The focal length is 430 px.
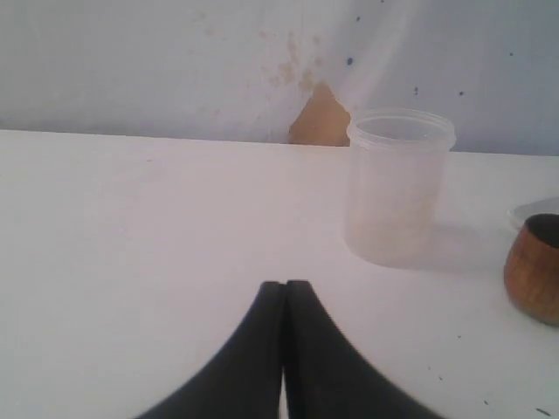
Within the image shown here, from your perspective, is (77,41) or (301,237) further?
(77,41)

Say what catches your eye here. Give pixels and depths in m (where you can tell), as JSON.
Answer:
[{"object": "white tabletop", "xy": [132, 228], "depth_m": 0.502}, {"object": "brown wooden cup", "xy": [534, 270], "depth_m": 0.363}, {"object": "frosted translucent beaker", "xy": [397, 187]}]

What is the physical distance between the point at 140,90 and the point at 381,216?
0.524 metres

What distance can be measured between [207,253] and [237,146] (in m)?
0.306

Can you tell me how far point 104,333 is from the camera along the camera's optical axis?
364 millimetres

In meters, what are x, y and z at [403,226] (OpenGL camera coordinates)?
(0.122, -0.036, -0.424)

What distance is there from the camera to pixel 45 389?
31.5 cm

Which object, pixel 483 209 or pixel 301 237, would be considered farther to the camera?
pixel 483 209

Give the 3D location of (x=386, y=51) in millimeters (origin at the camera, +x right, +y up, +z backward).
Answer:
(173, 222, -695)

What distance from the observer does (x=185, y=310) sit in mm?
388

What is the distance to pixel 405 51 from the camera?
69.2cm

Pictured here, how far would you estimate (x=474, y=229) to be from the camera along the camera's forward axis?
51.1cm

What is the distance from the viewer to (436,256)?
1.519 ft

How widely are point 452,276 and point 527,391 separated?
131mm

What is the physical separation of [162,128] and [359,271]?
50.0cm

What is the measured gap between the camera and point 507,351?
1.155 ft

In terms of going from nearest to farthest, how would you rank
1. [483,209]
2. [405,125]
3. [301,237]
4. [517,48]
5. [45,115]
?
[405,125] < [301,237] < [483,209] < [517,48] < [45,115]

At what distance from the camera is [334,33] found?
691 millimetres
